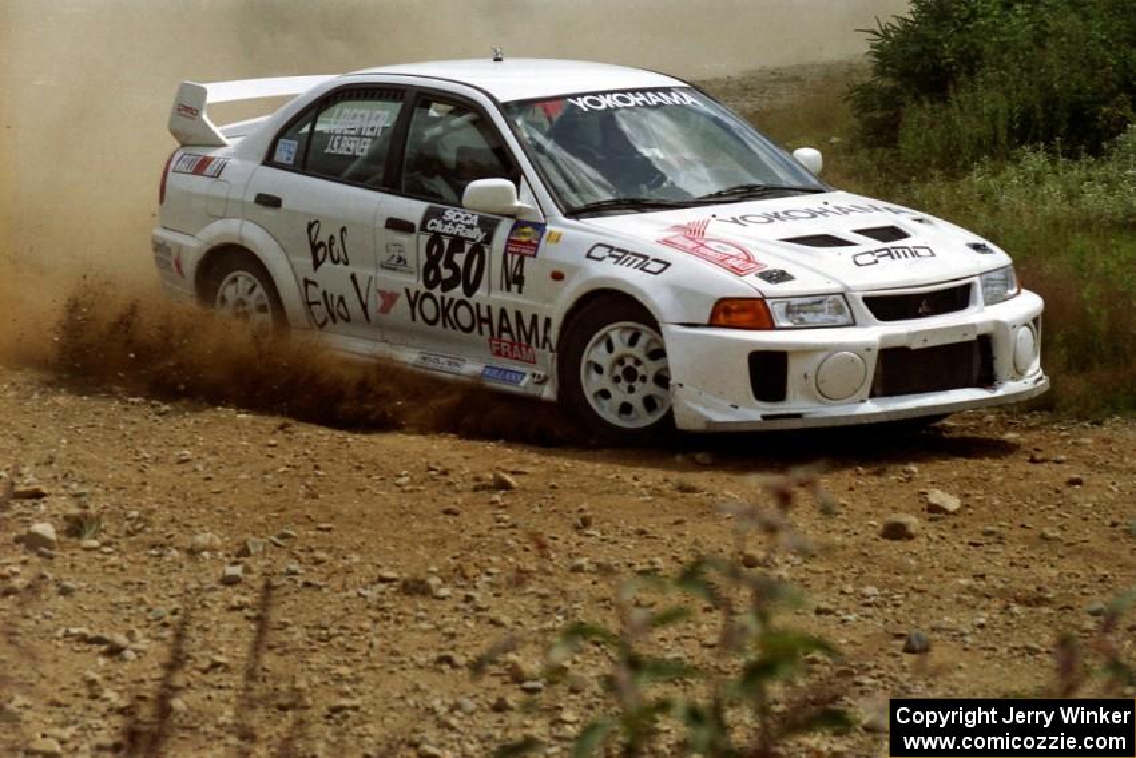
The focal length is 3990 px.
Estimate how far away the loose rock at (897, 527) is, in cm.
1360.2
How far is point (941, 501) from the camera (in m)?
14.367
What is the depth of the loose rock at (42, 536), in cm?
1307.8
